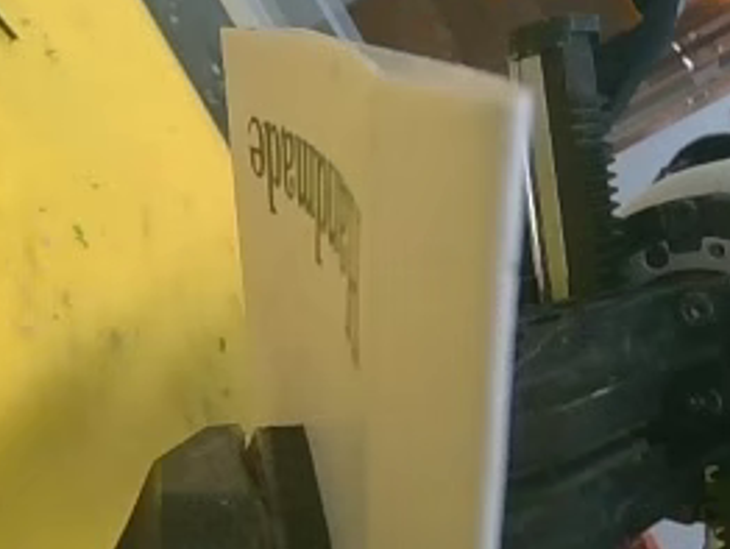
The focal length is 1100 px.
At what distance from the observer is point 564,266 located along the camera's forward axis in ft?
0.557

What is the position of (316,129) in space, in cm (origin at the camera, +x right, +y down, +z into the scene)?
(-0.3, -0.9, 7.3)

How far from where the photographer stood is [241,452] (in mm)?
83

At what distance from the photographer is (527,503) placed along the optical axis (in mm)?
139

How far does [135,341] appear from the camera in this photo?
23.6 centimetres

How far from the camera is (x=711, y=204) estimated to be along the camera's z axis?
16.9cm

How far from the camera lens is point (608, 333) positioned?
0.146 meters

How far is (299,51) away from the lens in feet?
0.272

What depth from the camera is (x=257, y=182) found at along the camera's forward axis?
0.461 feet

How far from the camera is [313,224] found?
0.073m

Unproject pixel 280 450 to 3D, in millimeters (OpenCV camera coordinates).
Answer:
(-6, 12, 78)

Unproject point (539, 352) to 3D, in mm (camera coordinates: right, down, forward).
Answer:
(21, 10, 139)
